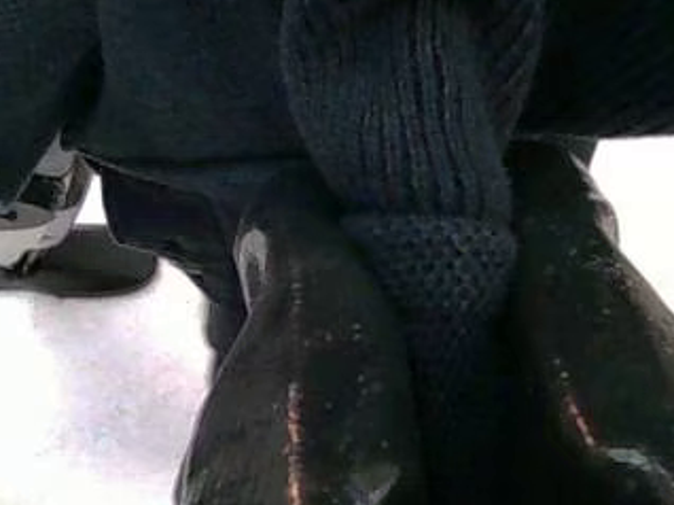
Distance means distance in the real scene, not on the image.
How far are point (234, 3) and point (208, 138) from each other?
26 mm

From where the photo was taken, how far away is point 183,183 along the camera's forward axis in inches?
4.70

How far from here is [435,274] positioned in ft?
0.222

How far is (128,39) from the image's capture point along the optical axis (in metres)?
0.101

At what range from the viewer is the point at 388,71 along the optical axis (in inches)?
2.64

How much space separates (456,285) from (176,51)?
0.162 ft

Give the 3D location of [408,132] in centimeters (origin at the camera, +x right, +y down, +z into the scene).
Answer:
(0.6, -0.9, 6.8)

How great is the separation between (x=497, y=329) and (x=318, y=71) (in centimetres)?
2.5

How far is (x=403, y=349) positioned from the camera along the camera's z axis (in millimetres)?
65

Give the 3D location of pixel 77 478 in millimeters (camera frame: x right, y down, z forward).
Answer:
(-212, 184, 701)

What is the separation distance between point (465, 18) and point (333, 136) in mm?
14

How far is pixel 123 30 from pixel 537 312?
0.200 feet

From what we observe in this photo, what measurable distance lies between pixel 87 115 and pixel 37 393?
641 millimetres

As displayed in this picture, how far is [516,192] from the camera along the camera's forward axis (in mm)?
75

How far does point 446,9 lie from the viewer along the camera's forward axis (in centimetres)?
6.5

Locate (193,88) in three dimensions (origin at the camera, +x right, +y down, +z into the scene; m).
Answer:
(-0.017, -0.020, 0.104)

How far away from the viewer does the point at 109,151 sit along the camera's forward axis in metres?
0.124

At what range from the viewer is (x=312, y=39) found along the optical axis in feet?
0.226
